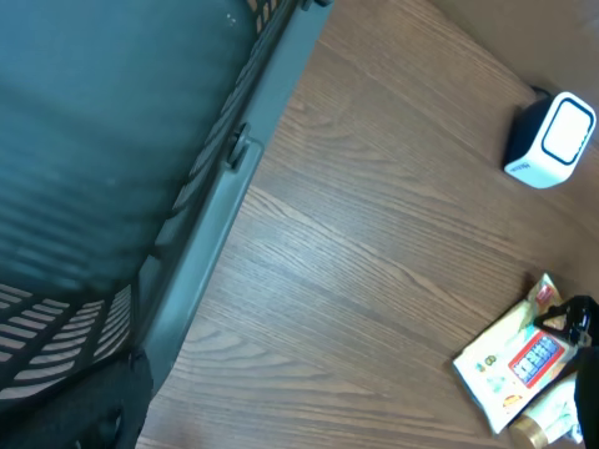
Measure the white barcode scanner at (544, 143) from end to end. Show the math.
Physical size ≈ 14.2 cm
Edges: (525, 183), (570, 92)
Size in the image = √((570 - 525)² + (183 - 92)²) = 102 px
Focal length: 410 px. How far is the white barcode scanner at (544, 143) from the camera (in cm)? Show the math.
Distance from the camera = focal length × physical size / size in the image = 410 × 14.2 / 102 = 57.1 cm
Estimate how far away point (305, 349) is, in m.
0.48
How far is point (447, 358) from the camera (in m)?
0.56
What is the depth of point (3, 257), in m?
0.35
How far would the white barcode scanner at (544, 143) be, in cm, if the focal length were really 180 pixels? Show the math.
Distance from the camera = focal length × physical size / size in the image = 180 × 14.2 / 102 = 25.1 cm
